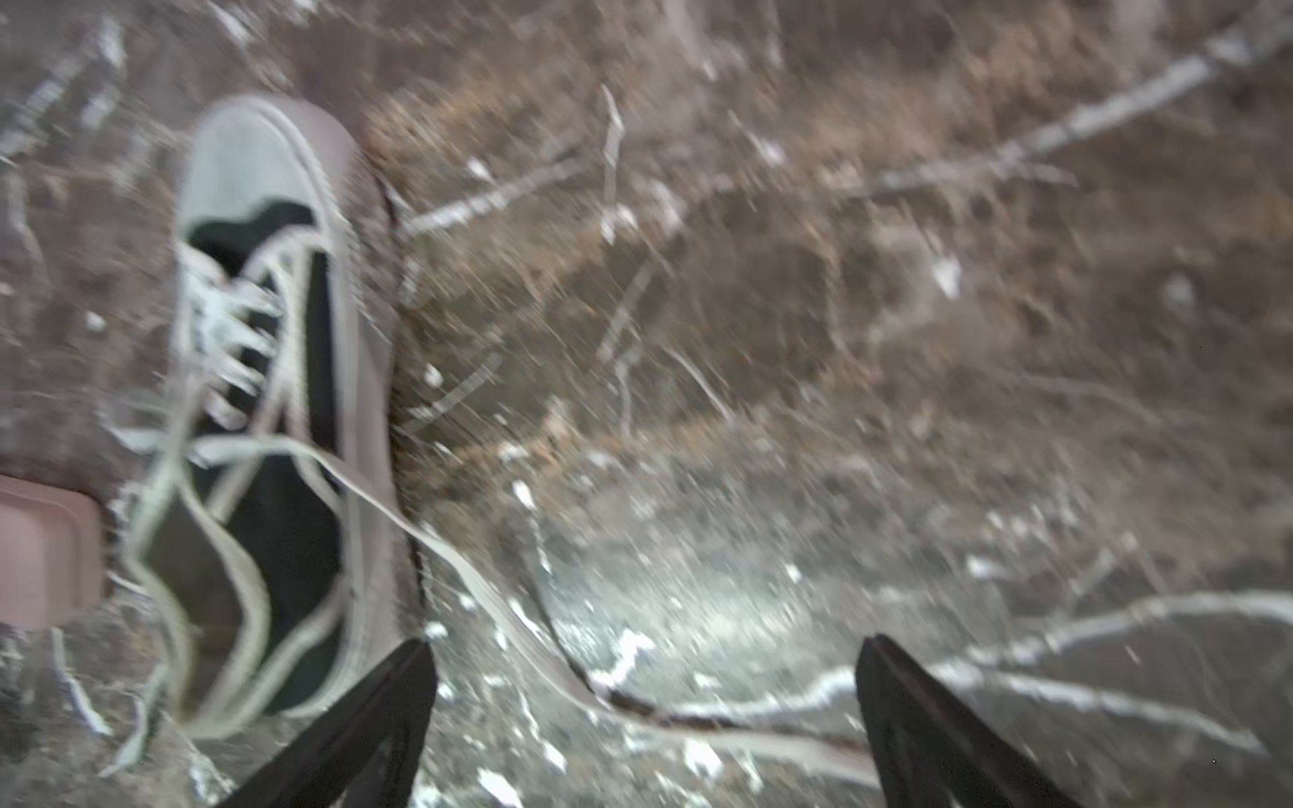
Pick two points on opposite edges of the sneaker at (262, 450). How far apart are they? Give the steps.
Physical span ≈ 22.7 cm
Opposite edges: (246, 95), (275, 712)
Apparent span = √((275 − 246)² + (712 − 95)²) = 618 px
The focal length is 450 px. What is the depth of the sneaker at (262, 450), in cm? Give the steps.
Depth = focal length × physical span ÷ apparent span = 450 × 22.7 ÷ 618 = 16.5 cm
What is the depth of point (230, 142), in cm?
18.3
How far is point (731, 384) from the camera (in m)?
0.184
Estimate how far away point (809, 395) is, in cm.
17.7
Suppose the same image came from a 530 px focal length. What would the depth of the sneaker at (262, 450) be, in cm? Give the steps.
Depth = focal length × physical span ÷ apparent span = 530 × 22.7 ÷ 618 = 19.5 cm
